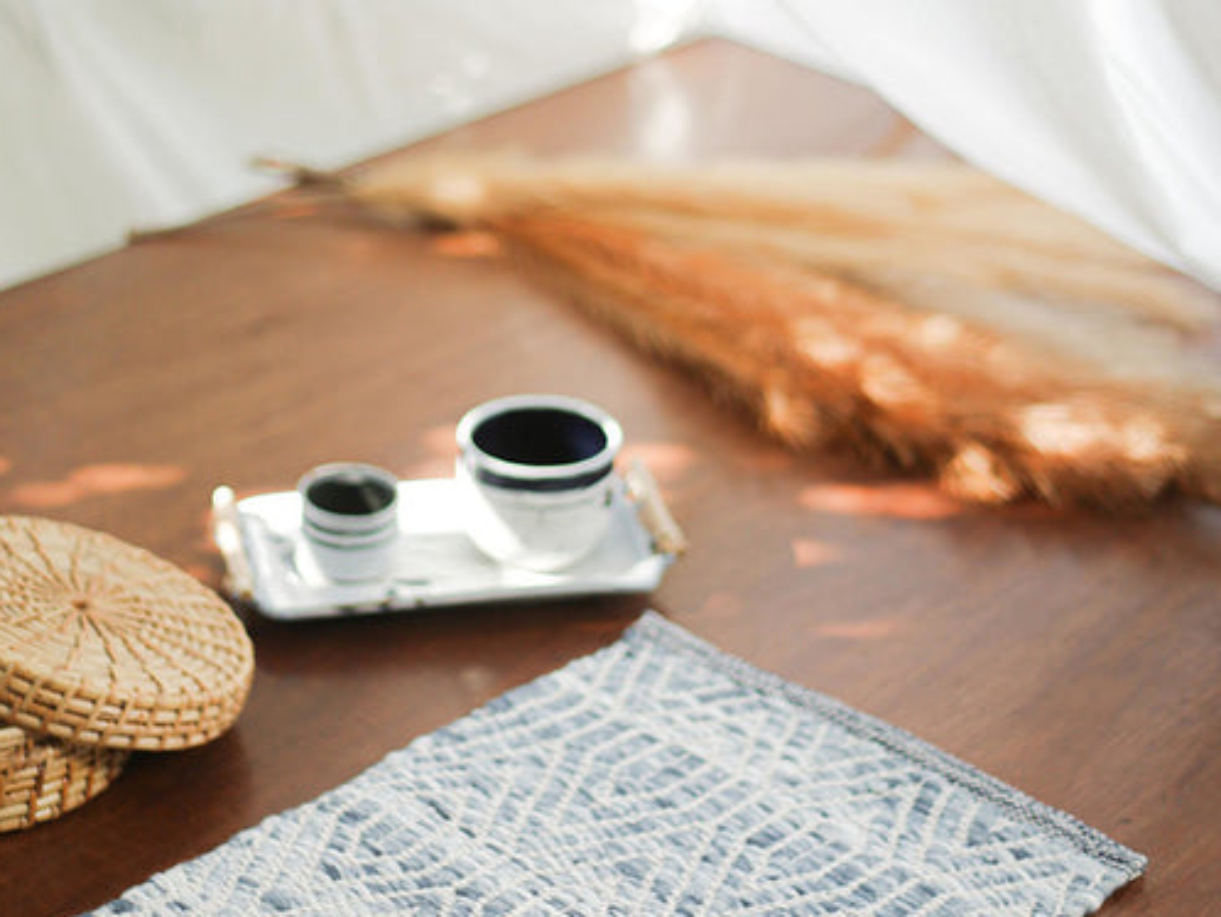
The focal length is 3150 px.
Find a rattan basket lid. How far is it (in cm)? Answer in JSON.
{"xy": [69, 633], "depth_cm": 148.2}
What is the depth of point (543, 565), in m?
1.644
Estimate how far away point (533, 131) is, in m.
2.165
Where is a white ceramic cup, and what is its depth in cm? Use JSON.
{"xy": [538, 479], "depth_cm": 161.8}
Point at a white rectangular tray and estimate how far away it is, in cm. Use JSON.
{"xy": [432, 552], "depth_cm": 166.5}
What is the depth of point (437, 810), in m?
1.485
